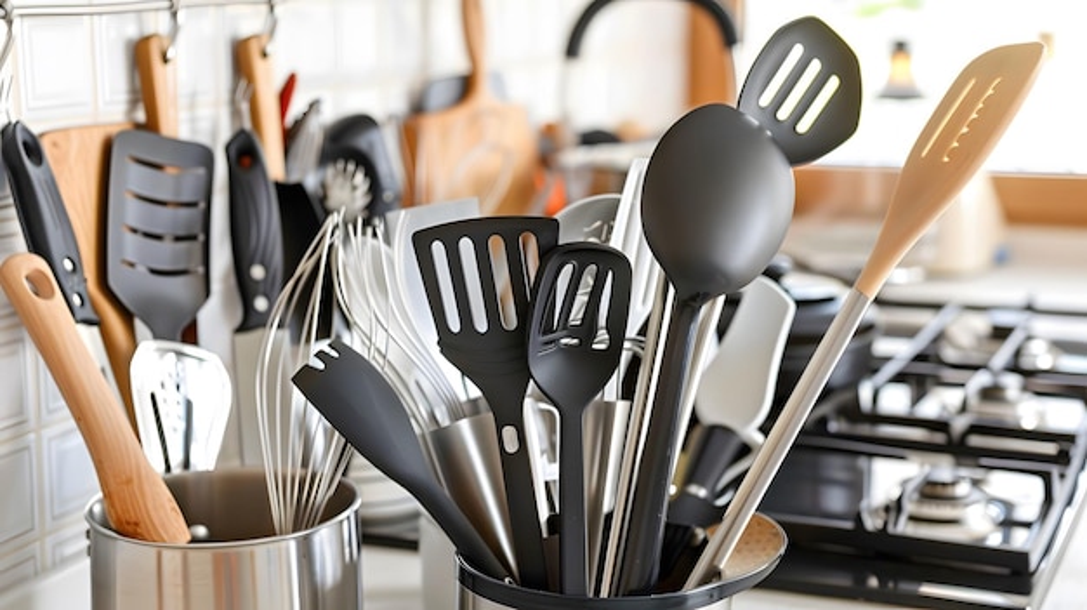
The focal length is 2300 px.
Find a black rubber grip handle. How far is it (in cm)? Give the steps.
Pixel: (254, 230)
Edge pixels: (243, 129), (263, 325)
Apparent size = √((263 − 243)² + (325 − 129)²) = 197 px
Real size ≈ 12.2 cm
Depth = focal length × real size ÷ apparent size = 2300 × 12.2 ÷ 197 = 142.4 cm
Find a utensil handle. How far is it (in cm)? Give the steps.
Pixel: (634, 440)
Edge pixels: (606, 596), (662, 273)
Apparent size = √((662 − 606)² + (596 − 273)²) = 328 px
Real size ≈ 15.7 cm
Depth = focal length × real size ÷ apparent size = 2300 × 15.7 ÷ 328 = 110.1 cm
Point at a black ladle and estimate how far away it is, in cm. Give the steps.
Pixel: (702, 265)
Edge pixels: (629, 591), (733, 108)
Apparent size = √((733 − 629)² + (591 − 108)²) = 494 px
Real size ≈ 22.5 cm
Depth = focal length × real size ÷ apparent size = 2300 × 22.5 ÷ 494 = 104.8 cm
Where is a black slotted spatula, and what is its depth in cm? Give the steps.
Pixel: (492, 341)
Edge pixels: (471, 219), (537, 588)
Apparent size = √((537 − 471)² + (588 − 219)²) = 375 px
Real size ≈ 17.7 cm
Depth = focal length × real size ÷ apparent size = 2300 × 17.7 ÷ 375 = 108.6 cm
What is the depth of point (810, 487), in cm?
152.3
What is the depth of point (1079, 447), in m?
1.57
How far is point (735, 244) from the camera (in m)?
1.04
